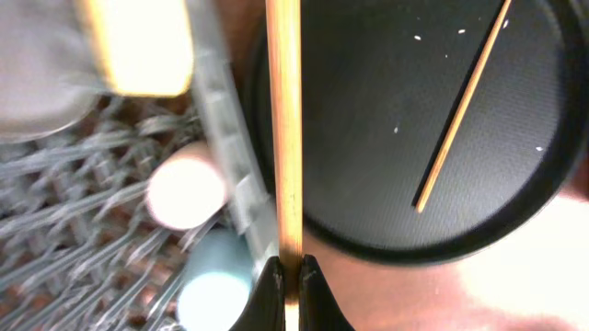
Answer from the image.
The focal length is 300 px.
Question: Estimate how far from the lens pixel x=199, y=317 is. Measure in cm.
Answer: About 25.9 cm.

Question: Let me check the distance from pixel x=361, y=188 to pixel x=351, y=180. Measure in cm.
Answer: About 1.5 cm.

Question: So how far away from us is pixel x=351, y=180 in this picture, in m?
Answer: About 0.344 m.

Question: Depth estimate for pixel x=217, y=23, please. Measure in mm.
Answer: About 324 mm.

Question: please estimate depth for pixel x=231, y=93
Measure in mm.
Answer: About 310 mm.

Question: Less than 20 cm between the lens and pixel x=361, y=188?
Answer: No.

